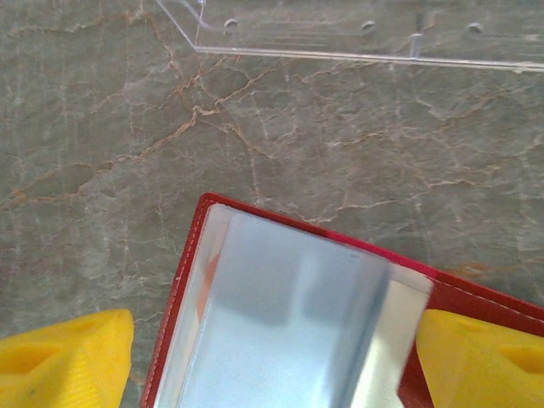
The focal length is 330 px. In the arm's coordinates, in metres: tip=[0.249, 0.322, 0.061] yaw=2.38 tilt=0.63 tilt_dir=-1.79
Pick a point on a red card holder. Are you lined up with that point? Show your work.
Red card holder: at (297, 306)
Where the gripper would land if lowered straight down: (304, 304)
Offset right in the image ≈ -0.002 m
Offset up in the image ≈ -0.001 m
Image right, in the arm's axes = (cos(yaw), sin(yaw)) = (cos(2.38), sin(2.38)) = (-0.724, 0.690)
Image up, in the arm's axes = (-sin(yaw), cos(yaw)) = (-0.690, -0.724)
Move = offset right × image right + offset up × image up = -0.002 × (-0.724, 0.690) + (-0.001) × (-0.690, -0.724) = (0.002, -0.001) m
Target = tip + move = (0.249, 0.322) + (0.002, -0.001) = (0.251, 0.321) m
Length of the move = √(0.002² + (-0.001)²) = 0.002 m
Lined up (within 0.02 m)? 0.002 < 0.02, so yes
